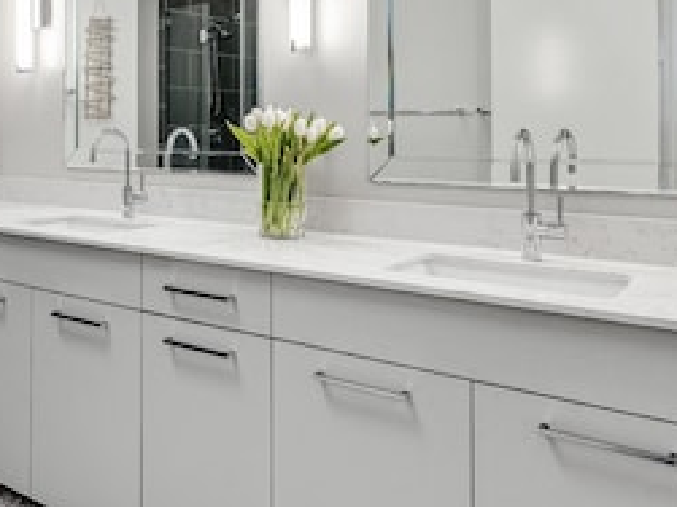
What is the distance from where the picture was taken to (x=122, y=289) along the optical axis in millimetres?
2025

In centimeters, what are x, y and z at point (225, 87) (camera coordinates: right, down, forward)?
(-38, -55, 253)

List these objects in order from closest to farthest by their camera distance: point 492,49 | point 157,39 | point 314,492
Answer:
point 314,492, point 492,49, point 157,39

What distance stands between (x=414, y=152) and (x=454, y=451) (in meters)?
0.90

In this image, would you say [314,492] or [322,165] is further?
[322,165]

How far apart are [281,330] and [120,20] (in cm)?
152

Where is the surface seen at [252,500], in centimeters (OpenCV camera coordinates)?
(-21, 56, 189)

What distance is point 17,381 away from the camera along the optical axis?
228 cm

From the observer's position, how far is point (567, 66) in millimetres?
2055

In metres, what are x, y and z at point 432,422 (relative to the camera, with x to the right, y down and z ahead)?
(0.16, 0.31, 1.64)

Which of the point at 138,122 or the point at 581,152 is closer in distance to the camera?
the point at 581,152

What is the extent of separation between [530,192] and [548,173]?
0.35ft

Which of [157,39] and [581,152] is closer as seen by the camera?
[581,152]

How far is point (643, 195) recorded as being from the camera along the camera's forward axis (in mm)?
1998

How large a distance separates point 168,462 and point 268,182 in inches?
31.3

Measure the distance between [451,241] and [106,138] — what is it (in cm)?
135

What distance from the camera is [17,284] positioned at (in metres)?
2.23

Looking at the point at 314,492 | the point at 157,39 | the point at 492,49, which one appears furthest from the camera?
the point at 157,39

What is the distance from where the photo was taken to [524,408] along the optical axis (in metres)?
1.55

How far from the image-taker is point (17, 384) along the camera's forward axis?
2279 millimetres

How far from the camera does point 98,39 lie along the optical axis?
276 cm

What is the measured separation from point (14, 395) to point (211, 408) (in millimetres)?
763

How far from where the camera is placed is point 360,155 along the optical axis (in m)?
2.31
